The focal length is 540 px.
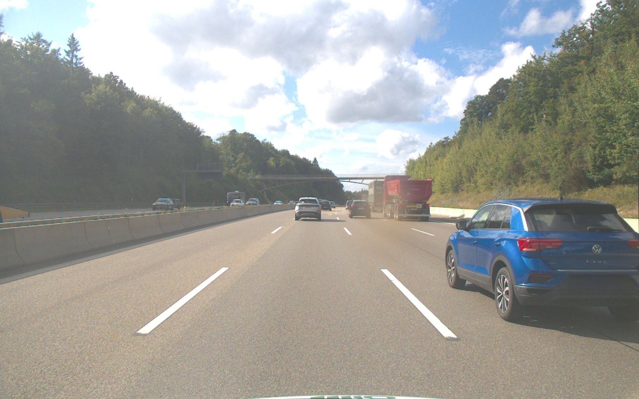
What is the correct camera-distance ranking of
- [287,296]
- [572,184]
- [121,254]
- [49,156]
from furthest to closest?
1. [49,156]
2. [572,184]
3. [121,254]
4. [287,296]

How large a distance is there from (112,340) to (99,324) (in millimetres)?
926

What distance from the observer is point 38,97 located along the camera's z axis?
243ft

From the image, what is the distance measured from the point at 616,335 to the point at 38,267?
10.9 metres

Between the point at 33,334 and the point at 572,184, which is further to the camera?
the point at 572,184

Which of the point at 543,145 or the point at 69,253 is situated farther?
the point at 543,145

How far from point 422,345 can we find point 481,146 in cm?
6613

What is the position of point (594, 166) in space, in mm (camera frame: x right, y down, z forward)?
(17699, -1866, 35262)

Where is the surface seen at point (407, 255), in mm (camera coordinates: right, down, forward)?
(2337, 1582, 15131)

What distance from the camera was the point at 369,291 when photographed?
912cm

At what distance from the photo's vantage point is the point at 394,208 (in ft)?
144

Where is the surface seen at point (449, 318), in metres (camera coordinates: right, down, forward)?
(1.63, 1.52, 7.02)

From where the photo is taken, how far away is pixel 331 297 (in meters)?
8.46

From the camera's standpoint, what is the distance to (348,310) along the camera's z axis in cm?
752

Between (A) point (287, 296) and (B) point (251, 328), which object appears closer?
(B) point (251, 328)

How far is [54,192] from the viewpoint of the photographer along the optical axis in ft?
212

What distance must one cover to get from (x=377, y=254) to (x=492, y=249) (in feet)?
25.1

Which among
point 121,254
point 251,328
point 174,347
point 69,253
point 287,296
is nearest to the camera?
point 174,347

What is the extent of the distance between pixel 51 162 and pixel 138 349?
70179mm

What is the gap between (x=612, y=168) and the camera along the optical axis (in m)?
33.9

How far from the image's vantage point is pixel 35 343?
18.6 feet

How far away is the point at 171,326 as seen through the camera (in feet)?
21.4

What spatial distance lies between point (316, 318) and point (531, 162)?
46.1 meters
